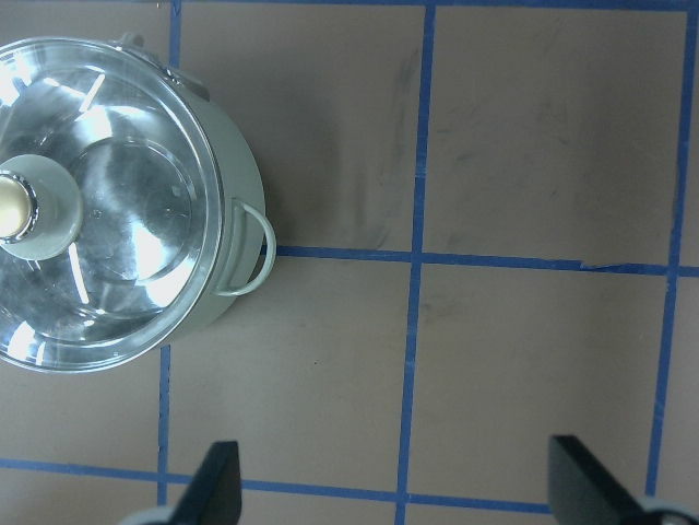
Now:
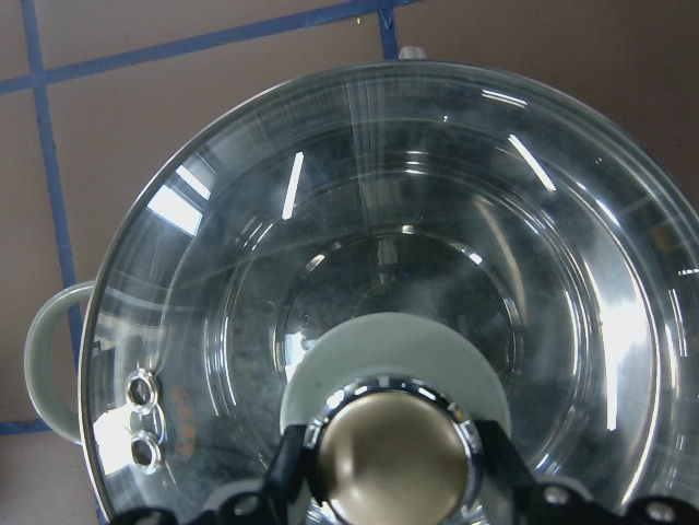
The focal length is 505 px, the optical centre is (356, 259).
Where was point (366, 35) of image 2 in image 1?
[161, 17]
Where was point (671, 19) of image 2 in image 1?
[345, 48]
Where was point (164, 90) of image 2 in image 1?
[26, 24]
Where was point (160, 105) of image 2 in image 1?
[21, 34]
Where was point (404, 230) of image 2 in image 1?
[130, 140]
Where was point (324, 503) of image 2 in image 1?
out of view
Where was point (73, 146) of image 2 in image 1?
out of view
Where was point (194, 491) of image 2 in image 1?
out of view
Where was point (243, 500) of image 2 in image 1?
on the gripper
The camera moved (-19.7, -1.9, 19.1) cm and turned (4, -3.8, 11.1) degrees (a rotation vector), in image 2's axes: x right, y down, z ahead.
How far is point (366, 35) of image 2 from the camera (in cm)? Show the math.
In image 1: (161, 17)
Lens distortion: small
Without the rotation = (161, 17) rotated by (-4, 3.8, -11.1) degrees = (166, 100)
Parallax in x = 166 - 366 = -200 px
Pixels from centre = 166 - 356 = -190 px
Depth = (focal length · move right - pixels from centre · move ahead) / parallax = (505 · (-19.7) - (-190) · 19.1) / (-200) = (-9948.5 - (-3629)) / (-200) = -6319.5 / (-200) = 31.6 cm
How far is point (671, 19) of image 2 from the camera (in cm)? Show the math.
In image 1: (345, 48)
Lens distortion: small
Without the rotation = (345, 48) rotated by (-4, 3.8, -11.1) degrees = (342, 91)
Parallax in x = 342 - 671 = -329 px
Pixels from centre = 342 - 356 = -14 px
Depth = (focal length · move right - pixels from centre · move ahead) / parallax = (505 · (-19.7) - (-14) · 19.1) / (-329) = (-9948.5 - (-267.4)) / (-329) = -9681.1 / (-329) = 29.4 cm
